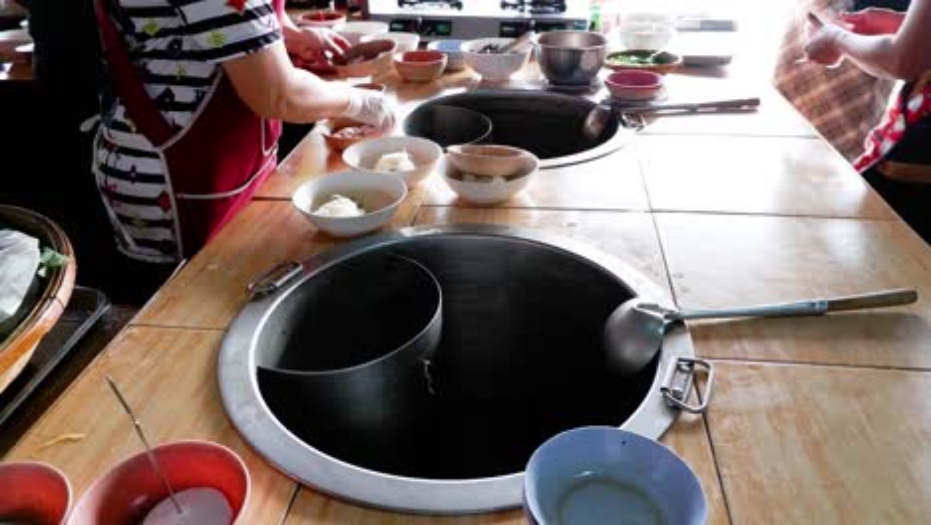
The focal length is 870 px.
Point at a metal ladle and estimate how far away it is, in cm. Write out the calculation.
Pixel: (653, 321)
Opposite edges: (605, 341), (916, 293)
Span in pixels = √((916 - 605)² + (341 - 293)²) = 315 px
True span ≈ 42.0 cm
Depth = focal length × true span / span in pixels = 870 × 42.0 / 315 = 116.0 cm
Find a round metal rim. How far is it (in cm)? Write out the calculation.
Pixel: (388, 484)
Opposite edges: (233, 420), (691, 345)
Span in pixels = √((691 - 233)² + (420 - 345)²) = 464 px
True span ≈ 51.3 cm
Depth = focal length × true span / span in pixels = 870 × 51.3 / 464 = 96.2 cm
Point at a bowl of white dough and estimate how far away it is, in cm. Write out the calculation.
Pixel: (351, 201)
Opposite edges: (295, 205), (406, 195)
Span in pixels = √((406 - 295)² + (205 - 195)²) = 111 px
True span ≈ 18.1 cm
Depth = focal length × true span / span in pixels = 870 × 18.1 / 111 = 141.9 cm
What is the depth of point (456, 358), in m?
1.524
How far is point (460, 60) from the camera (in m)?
2.074
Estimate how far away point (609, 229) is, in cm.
136.4
